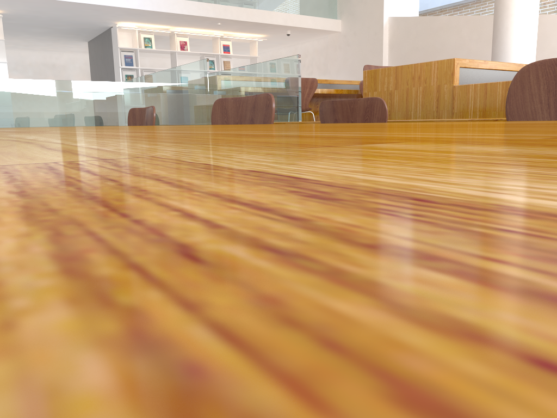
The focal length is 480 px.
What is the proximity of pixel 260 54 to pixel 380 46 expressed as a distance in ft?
14.3

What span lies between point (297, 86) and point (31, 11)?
5726mm

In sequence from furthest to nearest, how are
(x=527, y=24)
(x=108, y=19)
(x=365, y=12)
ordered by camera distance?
(x=365, y=12) > (x=108, y=19) > (x=527, y=24)

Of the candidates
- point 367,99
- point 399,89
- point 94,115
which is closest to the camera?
point 367,99

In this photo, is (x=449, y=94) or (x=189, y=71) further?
(x=189, y=71)

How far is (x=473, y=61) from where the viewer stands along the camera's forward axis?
2884 mm

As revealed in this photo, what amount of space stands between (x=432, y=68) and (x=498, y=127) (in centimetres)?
295

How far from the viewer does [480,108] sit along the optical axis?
106 inches

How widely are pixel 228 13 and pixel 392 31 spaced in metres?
2.93

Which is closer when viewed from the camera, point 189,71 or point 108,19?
point 189,71

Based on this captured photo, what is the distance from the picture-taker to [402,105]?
315 cm

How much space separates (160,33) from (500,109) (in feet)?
25.1

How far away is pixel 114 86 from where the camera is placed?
292 inches

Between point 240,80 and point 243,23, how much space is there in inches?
181

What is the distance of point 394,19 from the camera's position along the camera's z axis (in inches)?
336

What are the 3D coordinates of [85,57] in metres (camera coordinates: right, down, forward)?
(-4.79, -3.74, 11.96)

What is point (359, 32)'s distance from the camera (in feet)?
30.0

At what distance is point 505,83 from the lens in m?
2.54

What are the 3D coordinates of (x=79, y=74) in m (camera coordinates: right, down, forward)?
(-4.93, -3.32, 11.93)

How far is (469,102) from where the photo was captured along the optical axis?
8.96 ft

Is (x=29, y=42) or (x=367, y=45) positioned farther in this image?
(x=29, y=42)

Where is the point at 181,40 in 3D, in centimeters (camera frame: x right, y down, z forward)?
(-182, -318, 909)

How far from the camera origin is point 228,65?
9.68 meters
